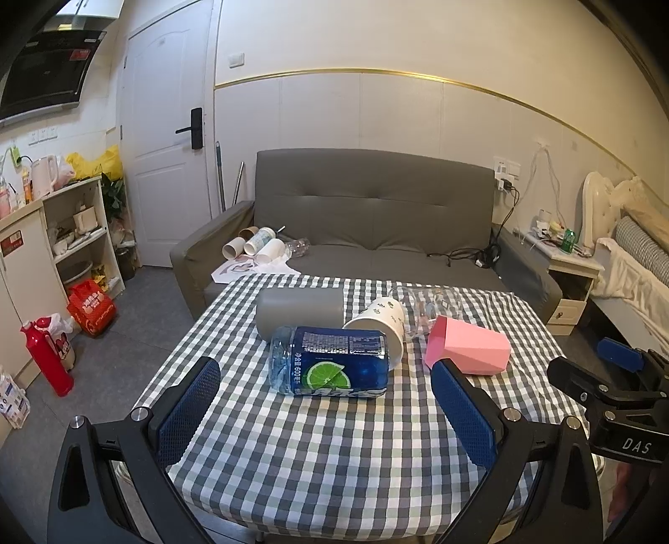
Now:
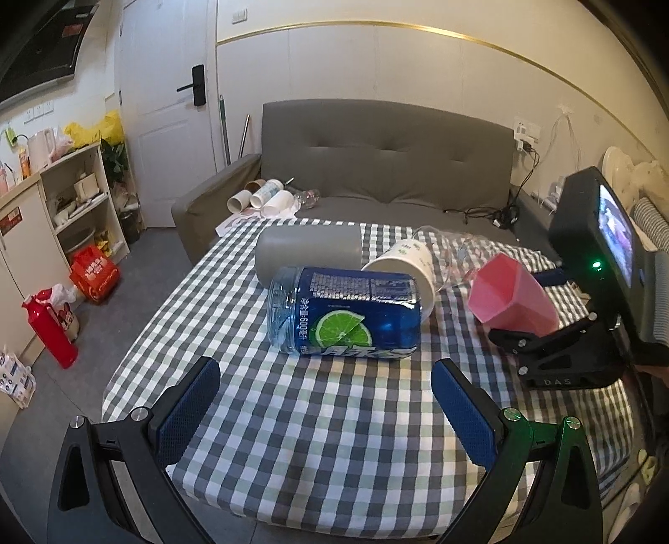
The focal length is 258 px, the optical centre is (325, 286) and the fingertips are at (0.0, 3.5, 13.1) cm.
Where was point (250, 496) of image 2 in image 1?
[256, 503]
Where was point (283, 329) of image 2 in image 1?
[281, 375]
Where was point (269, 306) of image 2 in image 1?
[268, 356]
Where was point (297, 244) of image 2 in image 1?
[291, 305]
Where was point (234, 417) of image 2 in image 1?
[242, 444]
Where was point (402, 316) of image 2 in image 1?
[374, 364]
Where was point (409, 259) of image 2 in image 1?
[381, 318]
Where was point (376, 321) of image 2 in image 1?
[354, 369]
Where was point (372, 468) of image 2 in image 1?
[353, 481]
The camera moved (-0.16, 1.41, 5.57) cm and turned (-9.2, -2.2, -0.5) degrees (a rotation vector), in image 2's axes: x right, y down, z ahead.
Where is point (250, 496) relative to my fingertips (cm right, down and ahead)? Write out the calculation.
Match in image 1: (256, 503)
Lens distortion: too large to triangulate
Depth ≈ 12.1 cm
Right of the camera ≈ -4.9 cm
Down from the camera ≈ 13.6 cm
From the fingertips = (right, down, depth) − fingertips = (-4.9, 13.6, 12.1) − (0.0, 3.5, 13.1) = (-4.9, 10.1, -1.0) cm
Would closing now pinch that exact spot? no
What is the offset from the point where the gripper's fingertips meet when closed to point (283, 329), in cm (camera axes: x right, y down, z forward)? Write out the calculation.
Match in image 1: (281, 375)
Lens distortion: small
Corrected for the turn = (281, 375) rotated by (9.2, 2.2, 0.5) degrees = (292, 330)
Parallax in x = 292 − 283 = 9 px, too small to triangulate
Depth ≈ 18.0 cm
Right of the camera = (x − centre x) × depth / focal length = (283 − 325) × 18.0 / 258 = -2.9 cm
Down from the camera = (y − centre y) × depth / focal length = (329 − 286) × 18.0 / 258 = 3.0 cm
From the fingertips = (right, down, depth) − fingertips = (-2.9, 3.0, 18.0) − (0.0, 3.5, 13.1) = (-2.9, -0.5, 4.9) cm
Would closing now pinch that exact spot? no
